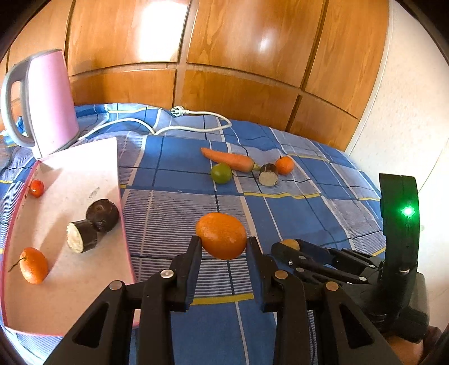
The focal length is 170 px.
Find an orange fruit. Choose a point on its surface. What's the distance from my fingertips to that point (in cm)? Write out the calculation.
Where the fingertips would meet: pixel (222, 240), depth ~ 13.1 cm
Orange fruit: pixel (222, 232), depth ~ 11.7 cm
Ahead = object depth - fingertip depth = 11.7 - 13.1 = -1.4 cm
Right of the fingertips ~ 0.0 cm
Down from the fingertips ~ -1.0 cm
Total distance = sqrt(ahead**2 + right**2 + down**2) = sqrt((-1.4)**2 + 0.0**2 + (-1.0)**2) = 1.7 cm
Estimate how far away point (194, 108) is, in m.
0.463
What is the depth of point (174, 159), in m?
0.301
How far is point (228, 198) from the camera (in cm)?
26.0
